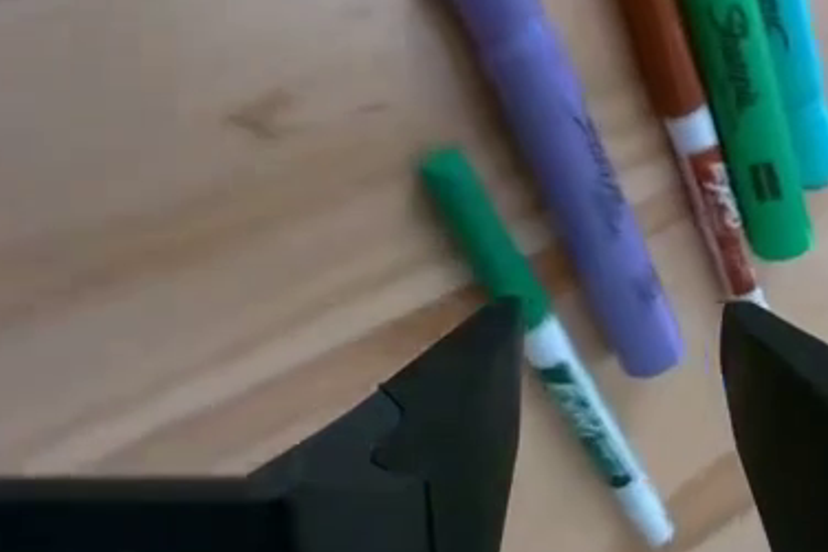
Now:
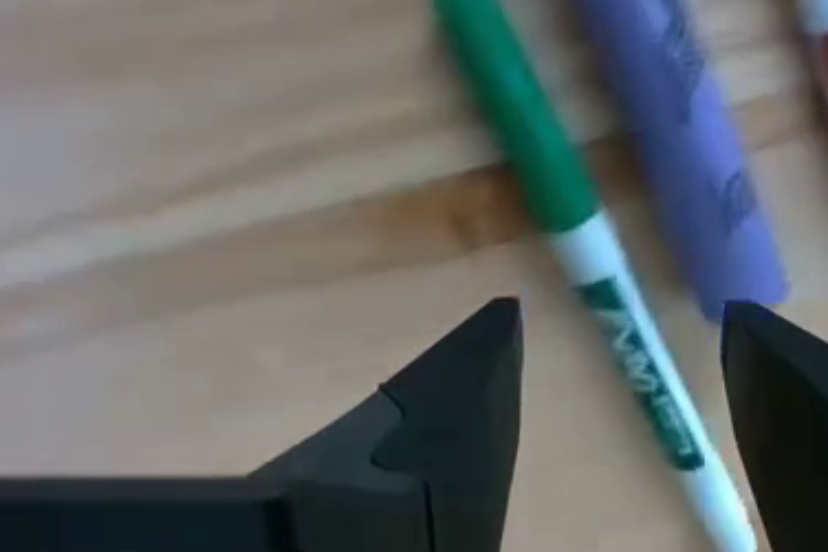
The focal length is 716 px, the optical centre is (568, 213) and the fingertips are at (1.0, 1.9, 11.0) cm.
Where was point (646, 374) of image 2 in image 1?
[589, 425]
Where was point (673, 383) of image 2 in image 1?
[609, 428]
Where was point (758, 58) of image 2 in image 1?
[644, 170]
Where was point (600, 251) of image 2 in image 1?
[556, 341]
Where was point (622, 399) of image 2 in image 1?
[569, 443]
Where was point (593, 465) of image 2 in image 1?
[551, 498]
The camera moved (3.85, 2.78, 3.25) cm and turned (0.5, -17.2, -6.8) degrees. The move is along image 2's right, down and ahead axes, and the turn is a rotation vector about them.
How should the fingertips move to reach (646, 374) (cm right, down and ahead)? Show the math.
Match in image 1: (589, 425)
Lens distortion: small
Without the rotation = (589, 425) rotated by (-0.5, 17.2, 6.8) degrees = (785, 457)
Disparity in x = 785 - 646 = 139 px
Pixels from centre = 785 - 568 = 217 px
Depth = (focal length · move right - pixels from centre · move ahead) / disparity = (716 · 3.85 - 217 · 3.25) / 139 = (2756.6 - 705.25) / 139 = 2051.35 / 139 = 14.8 cm
Right of the camera = (x - centre x) · depth / focal length = (646 - 568) · 14.8 / 716 = 1.6 cm
Down from the camera = (y - centre y) · depth / focal length = (374 - 213) · 14.8 / 716 = 3.3 cm
Offset = (right, down, depth) - fingertips = (1.6, 3.3, 14.8) - (1.0, 1.9, 11.0) = (0.6, 1.4, 3.8) cm
Between the fingers? no
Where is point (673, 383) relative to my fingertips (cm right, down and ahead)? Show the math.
Match in image 1: (609, 428)
Lens distortion: small
Without the rotation = (609, 428) rotated by (-0.5, 17.2, 6.8) degrees = (806, 465)
Disparity in x = 806 - 673 = 133 px
Pixels from centre = 806 - 568 = 238 px
Depth = (focal length · move right - pixels from centre · move ahead) / disparity = (716 · 3.85 - 238 · 3.25) / 133 = (2756.6 - 773.5) / 133 = 1983.1 / 133 = 14.9 cm
Right of the camera = (x - centre x) · depth / focal length = (673 - 568) · 14.9 / 716 = 2.2 cm
Down from the camera = (y - centre y) · depth / focal length = (383 - 213) · 14.9 / 716 = 3.5 cm
Offset = (right, down, depth) - fingertips = (2.2, 3.5, 14.9) - (1.0, 1.9, 11.0) = (1.2, 1.6, 3.9) cm
Between the fingers? no
